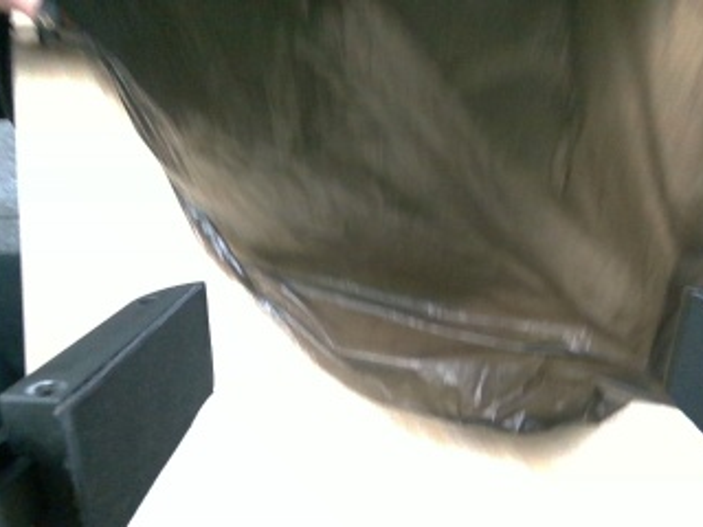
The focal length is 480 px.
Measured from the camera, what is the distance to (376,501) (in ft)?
0.50

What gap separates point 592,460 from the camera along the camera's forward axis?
0.15 metres

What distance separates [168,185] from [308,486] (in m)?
0.17

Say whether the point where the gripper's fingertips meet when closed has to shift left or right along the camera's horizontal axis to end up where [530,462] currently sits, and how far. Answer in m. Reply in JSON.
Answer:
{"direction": "right", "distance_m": 0.042}

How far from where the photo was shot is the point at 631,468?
149 millimetres

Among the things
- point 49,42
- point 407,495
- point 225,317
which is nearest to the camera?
point 407,495

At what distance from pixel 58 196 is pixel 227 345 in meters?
0.14

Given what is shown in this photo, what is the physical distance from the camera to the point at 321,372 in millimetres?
182

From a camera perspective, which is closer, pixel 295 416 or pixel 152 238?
pixel 295 416

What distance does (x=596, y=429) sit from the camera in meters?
0.16

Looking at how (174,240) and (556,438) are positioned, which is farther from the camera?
(174,240)

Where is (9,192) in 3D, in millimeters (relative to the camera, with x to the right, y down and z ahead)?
(-871, -183, 1291)

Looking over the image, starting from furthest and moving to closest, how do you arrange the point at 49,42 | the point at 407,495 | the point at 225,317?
the point at 49,42 > the point at 225,317 > the point at 407,495

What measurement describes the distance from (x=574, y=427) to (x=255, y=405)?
4.45 inches

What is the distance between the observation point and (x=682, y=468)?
147 millimetres

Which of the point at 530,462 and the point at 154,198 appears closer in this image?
the point at 530,462

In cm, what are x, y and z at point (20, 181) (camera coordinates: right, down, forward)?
(-17.6, -4.4, 26.8)

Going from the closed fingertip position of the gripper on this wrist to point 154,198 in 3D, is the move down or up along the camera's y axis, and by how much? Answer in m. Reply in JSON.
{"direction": "up", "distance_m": 0.039}

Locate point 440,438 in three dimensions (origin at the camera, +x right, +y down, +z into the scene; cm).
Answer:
(3.1, 6.0, 16.3)

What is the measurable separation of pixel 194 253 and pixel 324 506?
0.409ft

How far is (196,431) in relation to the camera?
0.17m

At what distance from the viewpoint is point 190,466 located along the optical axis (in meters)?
0.17

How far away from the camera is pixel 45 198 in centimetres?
25.7

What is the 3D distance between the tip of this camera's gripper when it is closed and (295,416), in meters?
0.09

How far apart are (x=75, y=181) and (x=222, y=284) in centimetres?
11.6

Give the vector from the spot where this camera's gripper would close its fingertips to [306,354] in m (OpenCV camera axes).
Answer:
(-0.035, 0.029, 0.076)

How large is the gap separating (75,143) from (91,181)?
3.8cm
